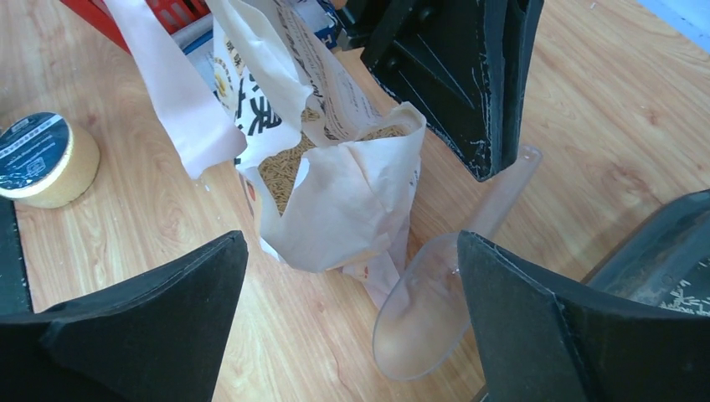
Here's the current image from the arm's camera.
Question: To slide the tape roll toward the centre of the photo, which side of it should I push, right or left?
Answer: left

Question: When listing objects in order starting from the image's right edge, does the tape roll come before or after the gripper?
Answer: after

